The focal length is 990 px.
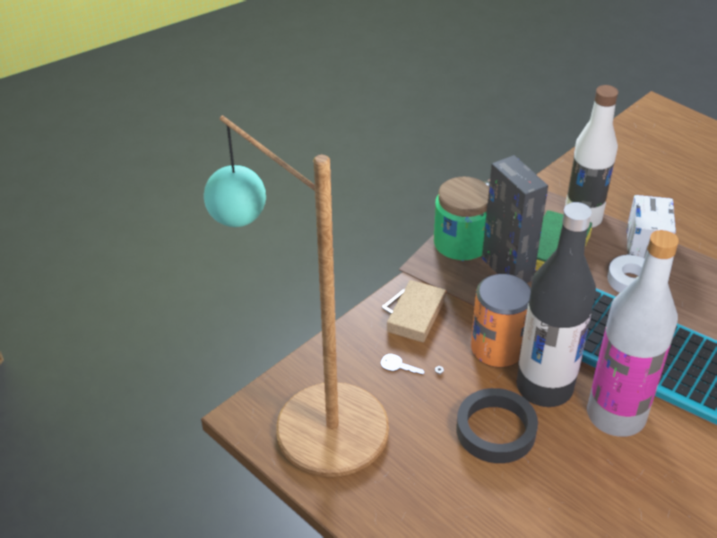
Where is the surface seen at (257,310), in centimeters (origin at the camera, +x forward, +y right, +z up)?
(247.7, -25.1, -10.4)

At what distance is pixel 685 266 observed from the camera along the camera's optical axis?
4.855 ft

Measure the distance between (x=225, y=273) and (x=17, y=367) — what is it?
0.558 meters

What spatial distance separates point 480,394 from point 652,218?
0.404 metres

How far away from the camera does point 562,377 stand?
125.4 centimetres

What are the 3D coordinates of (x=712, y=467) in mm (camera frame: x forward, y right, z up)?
(1222, 436, -244)

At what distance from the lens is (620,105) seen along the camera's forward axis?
3117 mm

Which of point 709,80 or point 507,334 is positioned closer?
point 507,334

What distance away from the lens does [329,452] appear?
122.6 centimetres

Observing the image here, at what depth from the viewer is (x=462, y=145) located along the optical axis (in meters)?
2.970

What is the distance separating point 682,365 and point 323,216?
1.921 feet

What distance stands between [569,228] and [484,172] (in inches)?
70.08

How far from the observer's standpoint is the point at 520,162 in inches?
54.08

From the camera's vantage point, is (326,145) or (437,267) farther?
(326,145)

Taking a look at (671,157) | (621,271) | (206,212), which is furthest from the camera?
(206,212)

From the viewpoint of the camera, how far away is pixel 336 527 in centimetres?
116.5

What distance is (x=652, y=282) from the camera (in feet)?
3.621
